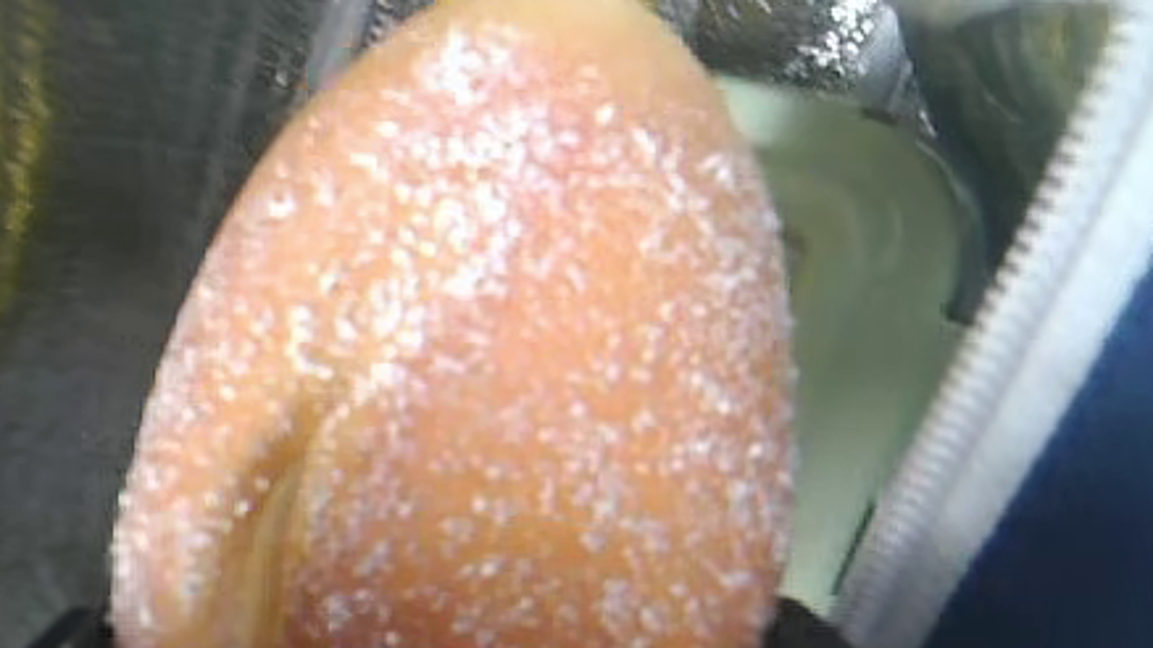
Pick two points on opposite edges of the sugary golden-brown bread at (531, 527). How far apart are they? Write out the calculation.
Physical span ~ 5.3 cm
Edges: (142, 431), (778, 588)
Apparent span = sqrt((778 - 142)**2 + (588 - 431)**2) = 655 px
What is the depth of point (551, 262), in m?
0.095
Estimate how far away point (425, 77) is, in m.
0.097
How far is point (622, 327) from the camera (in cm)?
9.6
